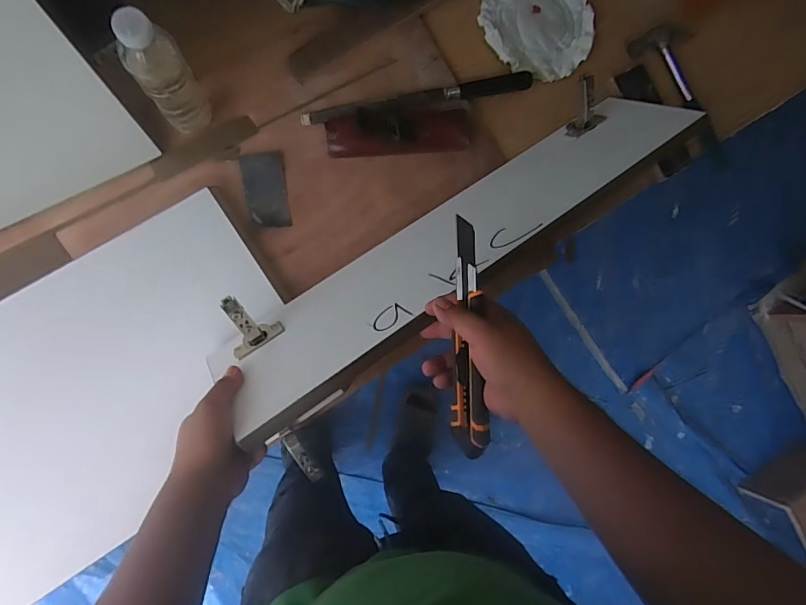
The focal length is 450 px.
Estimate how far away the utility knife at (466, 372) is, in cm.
43.4
